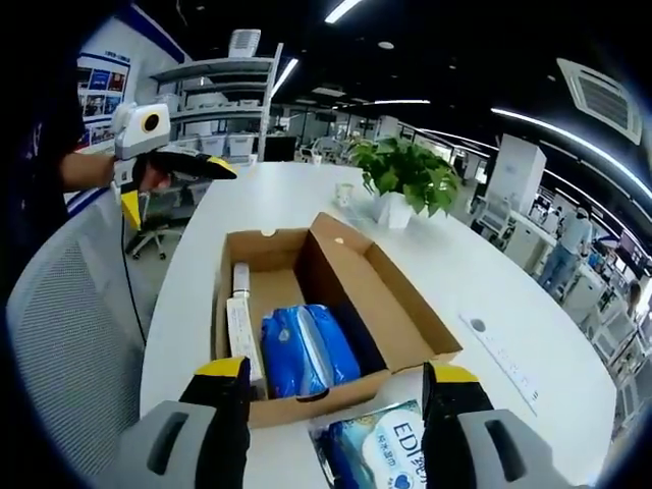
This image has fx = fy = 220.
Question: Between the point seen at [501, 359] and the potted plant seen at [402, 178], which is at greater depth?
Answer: potted plant

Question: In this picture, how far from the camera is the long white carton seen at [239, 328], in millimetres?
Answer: 215

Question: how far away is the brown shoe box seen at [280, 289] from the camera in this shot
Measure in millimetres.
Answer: 370

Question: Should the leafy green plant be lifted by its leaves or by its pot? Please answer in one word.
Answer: Pot

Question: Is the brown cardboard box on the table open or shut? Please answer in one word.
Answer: Open

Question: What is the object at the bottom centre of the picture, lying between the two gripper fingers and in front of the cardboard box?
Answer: A blue and white plastic packet

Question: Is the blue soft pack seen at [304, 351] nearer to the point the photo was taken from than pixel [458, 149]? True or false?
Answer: True

